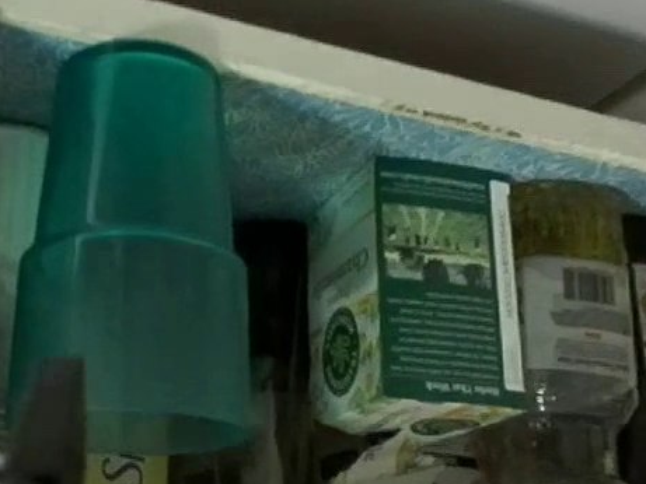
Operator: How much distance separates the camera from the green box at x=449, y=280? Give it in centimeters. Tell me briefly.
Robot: In this image, the depth of the green box at x=449, y=280 is roughly 46.4 centimeters.
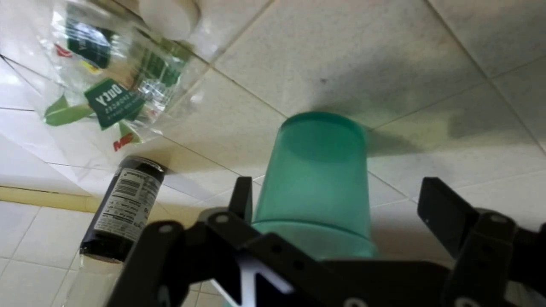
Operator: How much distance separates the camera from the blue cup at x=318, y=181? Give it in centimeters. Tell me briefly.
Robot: In this image, the depth of the blue cup at x=318, y=181 is roughly 17.2 centimeters.
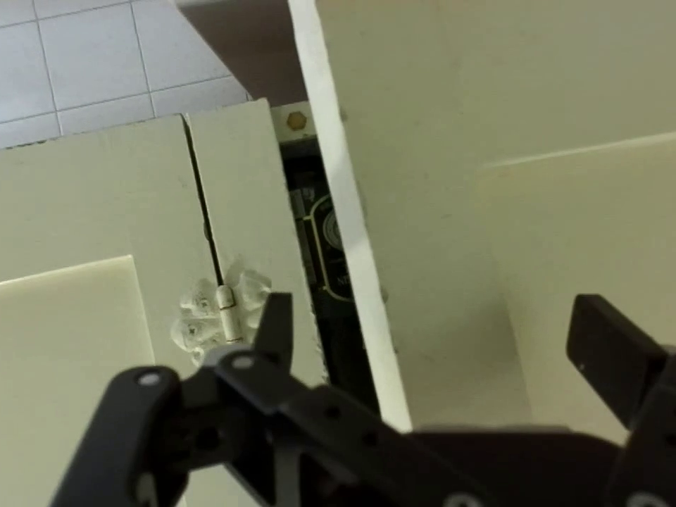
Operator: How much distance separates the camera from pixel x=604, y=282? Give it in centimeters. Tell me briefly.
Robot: In this image, the depth of pixel x=604, y=282 is roughly 19.7 centimeters.
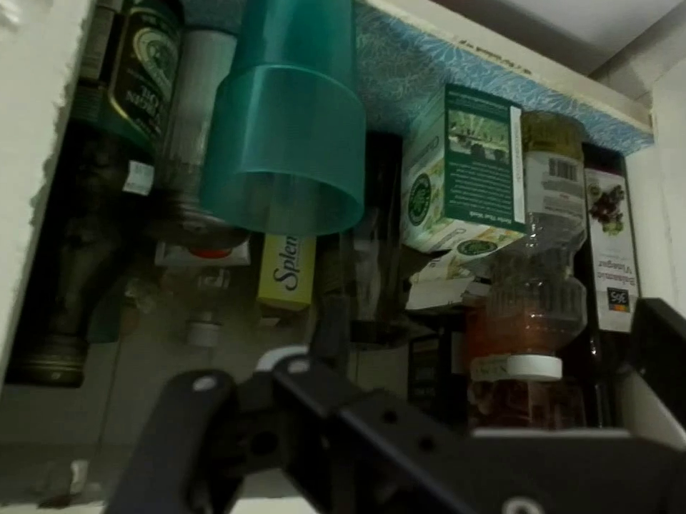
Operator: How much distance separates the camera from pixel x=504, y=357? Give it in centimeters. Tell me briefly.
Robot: In this image, the depth of pixel x=504, y=357 is roughly 42.0 centimeters.
